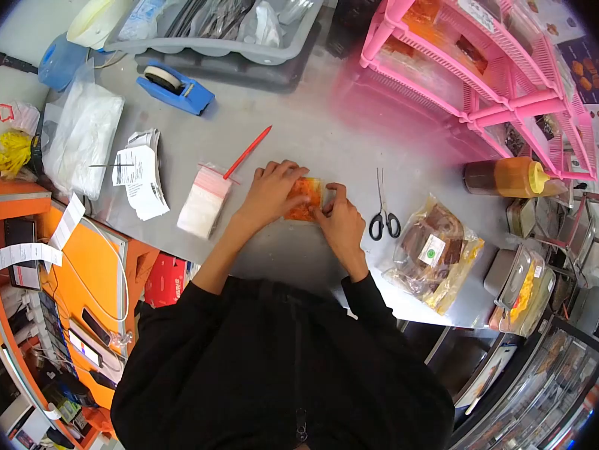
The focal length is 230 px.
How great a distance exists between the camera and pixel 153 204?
0.406 m

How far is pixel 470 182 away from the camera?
42.6 centimetres

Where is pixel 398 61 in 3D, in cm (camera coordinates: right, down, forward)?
(23.6, -38.3, 40.0)

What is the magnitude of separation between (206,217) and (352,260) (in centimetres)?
28.3

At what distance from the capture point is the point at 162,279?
900 millimetres

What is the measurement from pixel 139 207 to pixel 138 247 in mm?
141

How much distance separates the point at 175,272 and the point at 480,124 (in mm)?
1200

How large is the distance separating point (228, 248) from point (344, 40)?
559mm

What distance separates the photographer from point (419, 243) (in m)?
0.439

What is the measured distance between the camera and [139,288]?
0.520 metres

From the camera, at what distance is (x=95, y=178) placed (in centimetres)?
35.9

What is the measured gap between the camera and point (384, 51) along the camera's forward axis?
395mm

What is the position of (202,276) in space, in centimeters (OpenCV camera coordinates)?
(-14.9, 8.0, 32.5)

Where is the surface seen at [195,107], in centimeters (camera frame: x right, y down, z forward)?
(-20.3, -23.4, 37.9)

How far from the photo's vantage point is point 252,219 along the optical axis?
0.338 metres

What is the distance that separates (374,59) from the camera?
1.156 feet

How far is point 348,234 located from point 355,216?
0.036m

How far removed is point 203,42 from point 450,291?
31.30 inches
